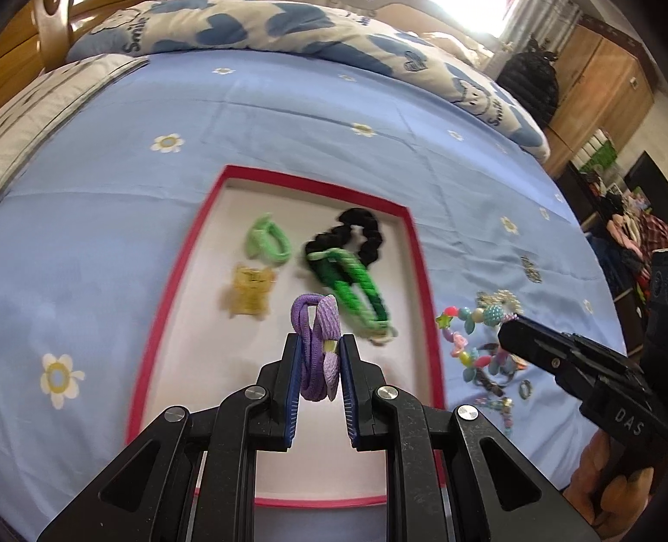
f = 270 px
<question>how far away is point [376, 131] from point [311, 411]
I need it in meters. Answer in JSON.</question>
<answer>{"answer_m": 0.456}</answer>
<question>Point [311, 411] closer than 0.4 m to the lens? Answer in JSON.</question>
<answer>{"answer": true}</answer>
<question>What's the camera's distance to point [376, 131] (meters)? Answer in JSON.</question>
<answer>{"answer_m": 0.439}</answer>
